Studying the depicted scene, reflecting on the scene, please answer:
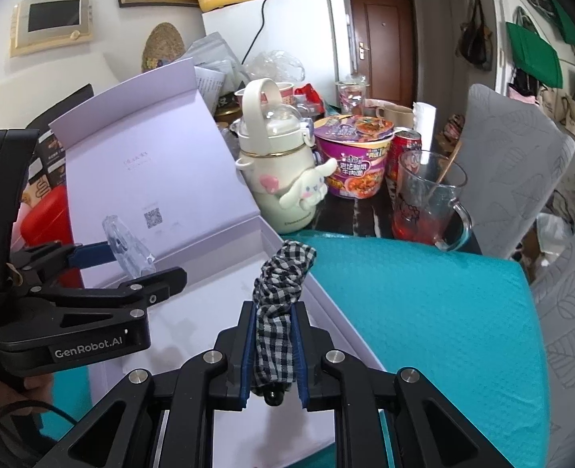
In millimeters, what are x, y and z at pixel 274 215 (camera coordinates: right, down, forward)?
(-16, -22, 294)

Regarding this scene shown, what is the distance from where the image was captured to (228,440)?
14.6cm

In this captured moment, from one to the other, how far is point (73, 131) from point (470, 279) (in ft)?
1.764

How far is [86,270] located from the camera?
0.206m

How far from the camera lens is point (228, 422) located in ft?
0.520

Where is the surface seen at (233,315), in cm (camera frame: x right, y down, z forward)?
(-5.5, 8.3, 23.9)

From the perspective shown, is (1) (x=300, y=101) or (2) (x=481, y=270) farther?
(1) (x=300, y=101)

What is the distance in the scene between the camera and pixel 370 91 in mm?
3069

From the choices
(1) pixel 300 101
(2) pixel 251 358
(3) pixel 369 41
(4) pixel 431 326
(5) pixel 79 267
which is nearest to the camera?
(2) pixel 251 358

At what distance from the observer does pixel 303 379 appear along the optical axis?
2.73 inches

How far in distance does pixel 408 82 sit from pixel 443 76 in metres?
0.878

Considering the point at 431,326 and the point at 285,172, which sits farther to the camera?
the point at 285,172

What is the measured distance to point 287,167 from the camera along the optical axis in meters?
0.263

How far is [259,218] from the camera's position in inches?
10.51

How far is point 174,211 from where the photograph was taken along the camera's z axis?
0.245 meters

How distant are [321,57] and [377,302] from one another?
804 mm

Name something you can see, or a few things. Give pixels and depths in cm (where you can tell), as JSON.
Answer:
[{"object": "teal mat", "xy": [418, 306], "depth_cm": 21.7}, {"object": "red can", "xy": [404, 146]}, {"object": "black-and-white checked scrunchie", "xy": [282, 278], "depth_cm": 12.7}, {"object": "purple noodle bowl", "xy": [353, 157], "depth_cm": 32.7}]

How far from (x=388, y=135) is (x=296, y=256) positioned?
0.886ft
